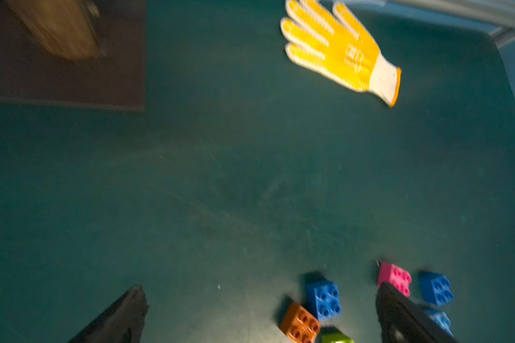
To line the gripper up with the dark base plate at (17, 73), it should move 23.6 centimetres to the left and 5.1 centimetres up.
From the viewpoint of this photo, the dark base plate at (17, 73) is 22.2 centimetres away.
